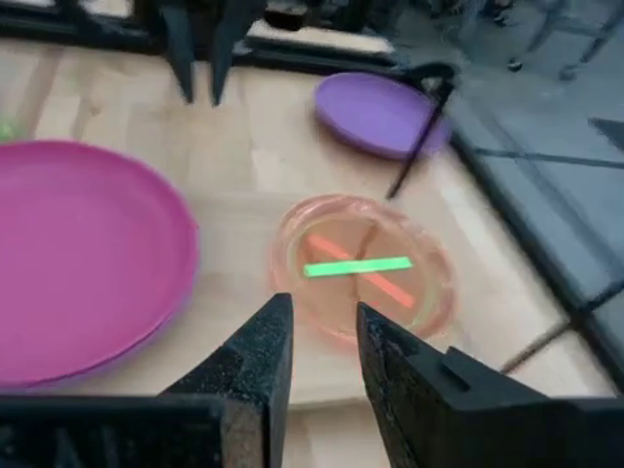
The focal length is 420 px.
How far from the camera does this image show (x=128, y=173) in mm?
320

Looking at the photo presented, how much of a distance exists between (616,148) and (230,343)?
328.8 centimetres

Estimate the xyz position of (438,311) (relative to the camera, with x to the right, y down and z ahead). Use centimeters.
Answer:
(9.9, 6.1, 34.1)

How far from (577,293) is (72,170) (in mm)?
485

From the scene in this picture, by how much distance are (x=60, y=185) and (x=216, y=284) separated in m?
0.145

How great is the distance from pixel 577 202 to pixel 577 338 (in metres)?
2.083

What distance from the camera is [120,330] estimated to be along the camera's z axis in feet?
0.806

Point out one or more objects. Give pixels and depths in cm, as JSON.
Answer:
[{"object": "magenta plate", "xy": [14, 260], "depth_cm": 26.1}]

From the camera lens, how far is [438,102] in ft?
1.165

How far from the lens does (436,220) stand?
19.32 inches

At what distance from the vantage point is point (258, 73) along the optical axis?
0.614m

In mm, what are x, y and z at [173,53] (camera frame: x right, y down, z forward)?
(-88, -114, 260)

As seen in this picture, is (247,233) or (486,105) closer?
(247,233)

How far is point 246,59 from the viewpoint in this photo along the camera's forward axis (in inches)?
24.06

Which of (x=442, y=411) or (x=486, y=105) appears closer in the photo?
(x=442, y=411)

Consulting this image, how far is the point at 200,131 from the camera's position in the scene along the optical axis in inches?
19.10

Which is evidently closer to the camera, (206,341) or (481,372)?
(481,372)

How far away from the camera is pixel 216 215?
0.353 m
